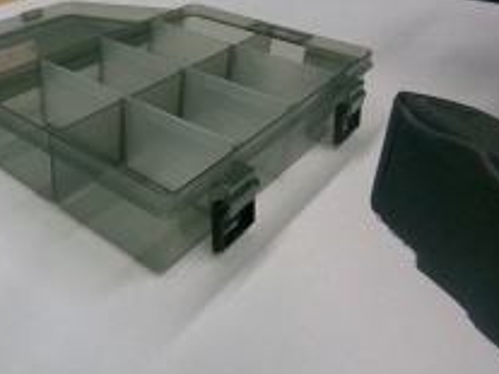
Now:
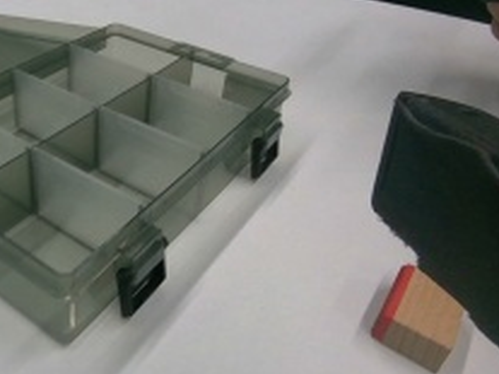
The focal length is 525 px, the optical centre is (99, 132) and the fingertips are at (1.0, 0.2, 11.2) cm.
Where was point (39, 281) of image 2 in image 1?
[143, 202]
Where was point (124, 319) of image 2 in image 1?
[215, 255]
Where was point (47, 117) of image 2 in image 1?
[131, 80]
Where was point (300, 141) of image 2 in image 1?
[380, 114]
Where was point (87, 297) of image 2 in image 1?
[181, 232]
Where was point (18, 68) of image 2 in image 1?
[104, 36]
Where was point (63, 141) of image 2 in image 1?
[152, 96]
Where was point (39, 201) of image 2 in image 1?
[129, 151]
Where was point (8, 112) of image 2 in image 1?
[94, 75]
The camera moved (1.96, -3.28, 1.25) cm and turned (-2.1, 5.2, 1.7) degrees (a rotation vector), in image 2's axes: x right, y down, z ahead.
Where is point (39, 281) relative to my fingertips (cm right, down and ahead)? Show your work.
Same point in image 1: (143, 202)
Lens distortion: small
With the camera's turn undone = (143, 202) rotated by (2.1, -5.2, -1.7) degrees = (97, 182)
Parallax in y = 182 - 281 = -99 px
Pixels from centre = 182 - 132 = 50 px
Depth = (focal length * move down - pixels from centre * move ahead) / parallax = (525 * (-3.28) - 50 * 1.25) / (-99) = (-1722 - 62.5) / (-99) = -1784.5 / (-99) = 18.0 cm
Right of the camera = (x - centre x) * depth / focal length = (39 - 99) * 18.0 / 525 = -2.1 cm
Down from the camera = (y - centre y) * depth / focal length = (281 - 132) * 18.0 / 525 = 5.1 cm
Offset = (right, down, depth) - fingertips = (-2.1, 5.1, 18.0) - (1.0, 0.2, 11.2) = (-3.1, 4.9, 6.8) cm
Between the fingers? no
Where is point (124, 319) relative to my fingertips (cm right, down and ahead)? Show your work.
Same point in image 1: (215, 255)
Lens distortion: small
With the camera's turn undone = (215, 255) rotated by (2.1, -5.2, -1.7) degrees = (168, 230)
Parallax in y = 230 - 319 = -89 px
Pixels from centre = 230 - 132 = 98 px
Depth = (focal length * move down - pixels from centre * move ahead) / parallax = (525 * (-3.28) - 98 * 1.25) / (-89) = (-1722 - 122.5) / (-89) = -1844.5 / (-89) = 20.7 cm
Right of the camera = (x - centre x) * depth / focal length = (124 - 99) * 20.7 / 525 = 1.0 cm
Down from the camera = (y - centre y) * depth / focal length = (319 - 132) * 20.7 / 525 = 7.4 cm
Offset = (right, down, depth) - fingertips = (1.0, 7.4, 20.7) - (1.0, 0.2, 11.2) = (0.0, 7.2, 9.5) cm
Between the fingers? no
